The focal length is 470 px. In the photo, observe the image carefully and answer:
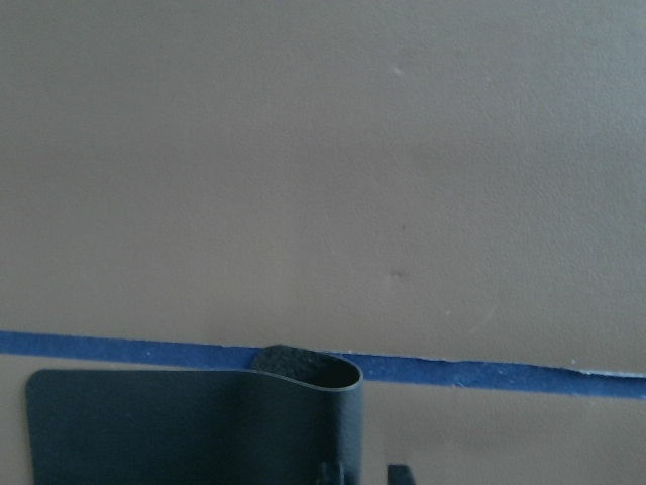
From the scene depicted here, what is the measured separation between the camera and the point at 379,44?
16.8cm

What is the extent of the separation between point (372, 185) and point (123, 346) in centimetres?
12.1

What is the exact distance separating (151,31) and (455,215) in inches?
5.38

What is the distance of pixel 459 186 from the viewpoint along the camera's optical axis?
6.51 inches

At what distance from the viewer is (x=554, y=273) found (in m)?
0.162

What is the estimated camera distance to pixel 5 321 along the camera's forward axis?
20.2 cm

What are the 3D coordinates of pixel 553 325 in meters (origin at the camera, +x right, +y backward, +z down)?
(0.080, -0.162, 0.030)

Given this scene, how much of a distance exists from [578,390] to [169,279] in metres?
0.157

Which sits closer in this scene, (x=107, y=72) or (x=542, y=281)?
(x=542, y=281)

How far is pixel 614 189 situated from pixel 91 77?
0.657ft

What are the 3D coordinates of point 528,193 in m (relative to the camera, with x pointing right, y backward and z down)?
(0.071, -0.162, -0.016)

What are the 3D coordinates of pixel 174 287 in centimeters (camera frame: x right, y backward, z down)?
(-6.0, -18.7, 1.9)

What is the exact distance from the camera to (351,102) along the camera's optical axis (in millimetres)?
171

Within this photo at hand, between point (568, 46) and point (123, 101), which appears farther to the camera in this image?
point (123, 101)

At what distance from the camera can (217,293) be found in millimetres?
184

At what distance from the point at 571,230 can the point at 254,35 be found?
0.440ft

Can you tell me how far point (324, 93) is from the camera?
0.564 feet

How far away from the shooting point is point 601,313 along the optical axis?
160 millimetres

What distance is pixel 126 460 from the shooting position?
0.187m

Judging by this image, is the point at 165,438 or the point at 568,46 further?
the point at 165,438

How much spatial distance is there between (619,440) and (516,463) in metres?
0.035
